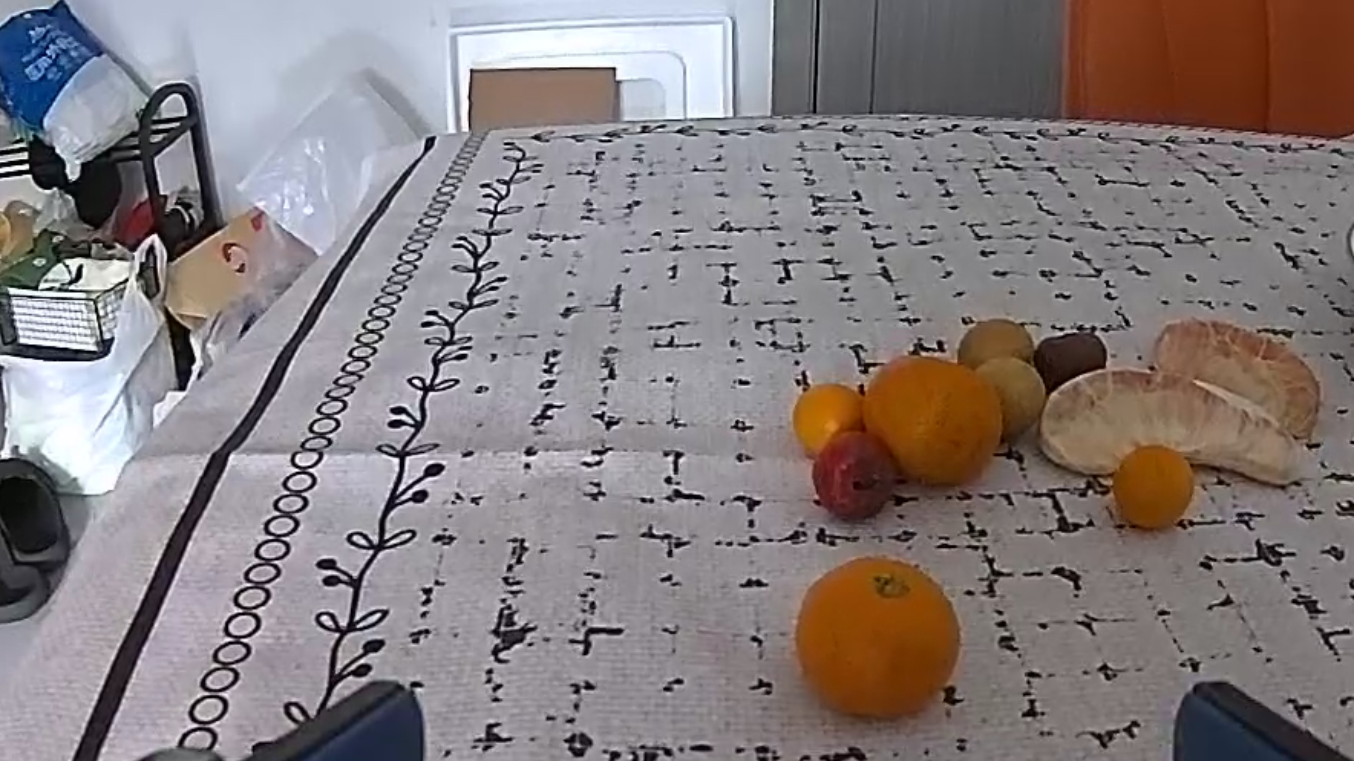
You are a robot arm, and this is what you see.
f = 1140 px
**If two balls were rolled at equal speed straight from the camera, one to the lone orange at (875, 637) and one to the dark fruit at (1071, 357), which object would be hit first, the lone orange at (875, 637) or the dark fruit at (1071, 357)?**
the lone orange

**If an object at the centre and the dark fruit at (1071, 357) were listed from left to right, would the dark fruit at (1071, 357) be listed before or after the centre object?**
after

